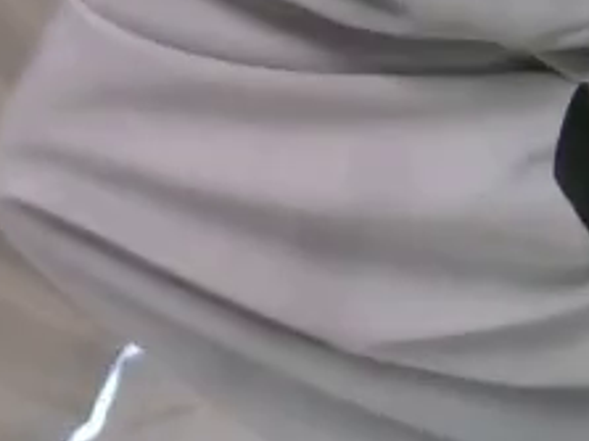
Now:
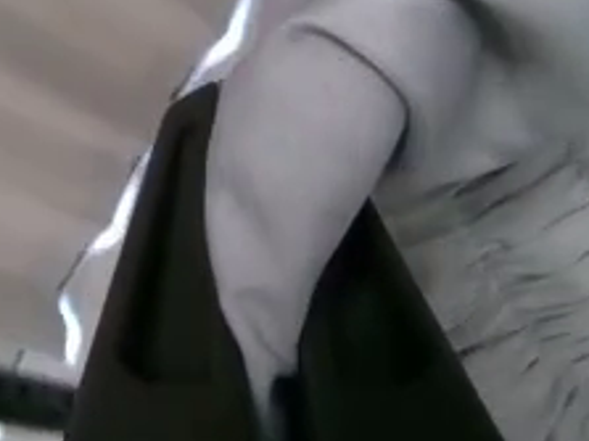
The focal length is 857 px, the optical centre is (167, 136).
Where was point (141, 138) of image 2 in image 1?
[122, 327]
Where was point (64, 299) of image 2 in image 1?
out of view
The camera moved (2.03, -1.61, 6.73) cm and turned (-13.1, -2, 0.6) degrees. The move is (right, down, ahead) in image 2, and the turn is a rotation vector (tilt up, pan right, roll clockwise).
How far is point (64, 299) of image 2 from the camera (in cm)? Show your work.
In image 1: out of view, so can't triangulate
Estimated depth ≈ 159.6 cm
